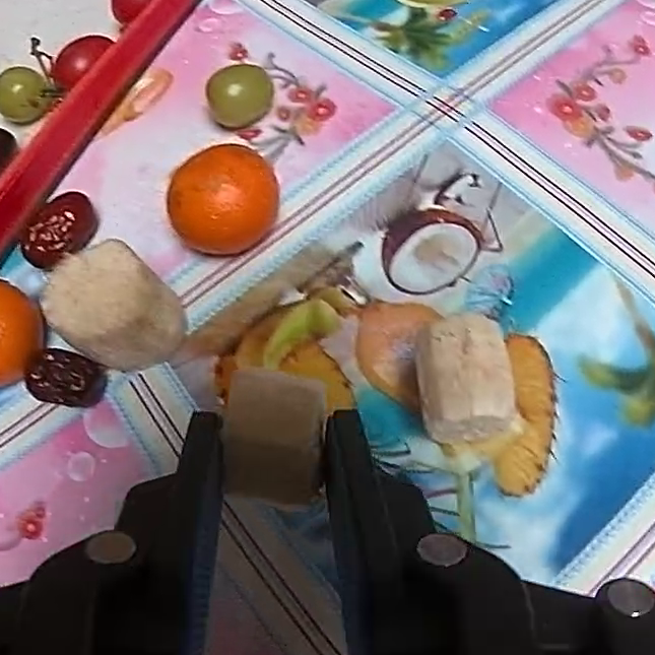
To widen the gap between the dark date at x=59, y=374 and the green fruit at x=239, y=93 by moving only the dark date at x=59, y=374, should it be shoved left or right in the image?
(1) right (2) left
(2) left
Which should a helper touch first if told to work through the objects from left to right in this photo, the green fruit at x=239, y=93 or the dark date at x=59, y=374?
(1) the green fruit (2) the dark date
(2) the dark date
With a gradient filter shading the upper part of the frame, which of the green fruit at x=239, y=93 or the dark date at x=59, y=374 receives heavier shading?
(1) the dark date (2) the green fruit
(2) the green fruit
